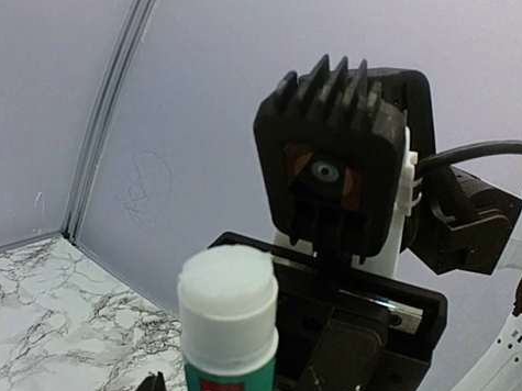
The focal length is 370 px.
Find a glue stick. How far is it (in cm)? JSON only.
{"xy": [228, 286], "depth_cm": 6.0}
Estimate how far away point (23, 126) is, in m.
0.579
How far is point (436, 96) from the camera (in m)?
0.503
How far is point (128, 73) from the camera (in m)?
0.714
